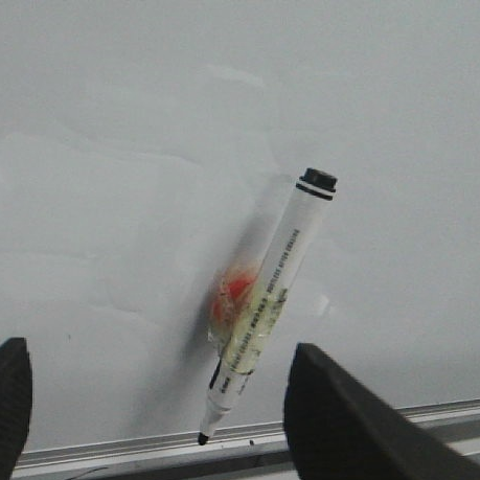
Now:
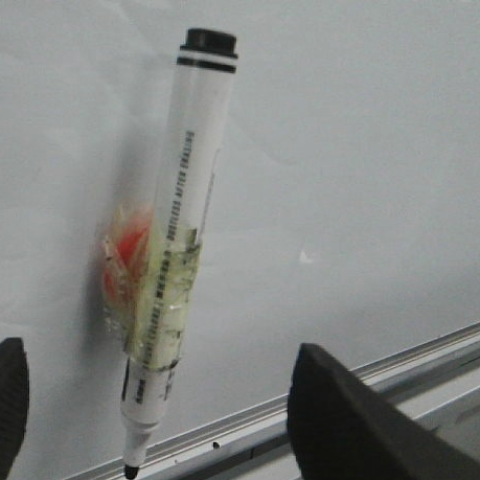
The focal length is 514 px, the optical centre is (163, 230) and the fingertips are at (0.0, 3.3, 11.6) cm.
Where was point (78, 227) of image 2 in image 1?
[205, 270]
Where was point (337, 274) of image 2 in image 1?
[366, 335]
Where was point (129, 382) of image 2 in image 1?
[218, 377]
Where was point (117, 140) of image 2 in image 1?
[244, 221]
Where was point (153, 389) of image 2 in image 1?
[234, 385]
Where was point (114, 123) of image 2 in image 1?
[245, 211]
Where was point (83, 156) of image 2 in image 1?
[221, 227]
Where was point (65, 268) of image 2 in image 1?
[190, 293]
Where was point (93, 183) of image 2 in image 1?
[224, 245]
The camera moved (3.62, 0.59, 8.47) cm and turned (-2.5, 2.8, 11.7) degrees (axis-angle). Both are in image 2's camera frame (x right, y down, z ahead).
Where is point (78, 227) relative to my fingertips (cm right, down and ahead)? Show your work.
Same point in image 1: (205, 270)
Lens distortion: small
Without the rotation = (205, 270) rotated by (2.5, -2.8, -11.7) degrees = (185, 241)
Shift in x = 185 - 78 = 107 px
Pixels from centre = 185 - 163 = 22 px
Depth = (focal length · move right - pixels from centre · move ahead) / shift = (514 · 3.62 - 22 · 8.47) / 107 = (1860.68 - 186.34) / 107 = 1674.34 / 107 = 15.6 cm
Right of the camera = (x - centre x) · depth / focal length = (78 - 163) · 15.6 / 514 = -2.6 cm
Down from the camera = (y - centre y) · depth / focal length = (227 - 230) · 15.6 / 514 = -0.1 cm
From the fingertips = (right, down, depth) - fingertips = (-2.6, -0.1, 15.6) - (0.0, 3.3, 11.6) = (-2.6, -3.4, 4.0) cm
Between the fingers? no
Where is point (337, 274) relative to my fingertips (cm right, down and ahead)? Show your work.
Same point in image 1: (366, 335)
Lens distortion: small, but the shift is too small to rely on once the turn is undone
Depth by eye ≈ 22.4 cm
Right of the camera = (x - centre x) · depth / focal length = (337 - 163) · 22.4 / 514 = 7.6 cm
Down from the camera = (y - centre y) · depth / focal length = (274 - 230) · 22.4 / 514 = 1.9 cm
From the fingertips = (right, down, depth) - fingertips = (7.6, 1.9, 22.4) - (0.0, 3.3, 11.6) = (7.6, -1.4, 10.8) cm
Between the fingers? no
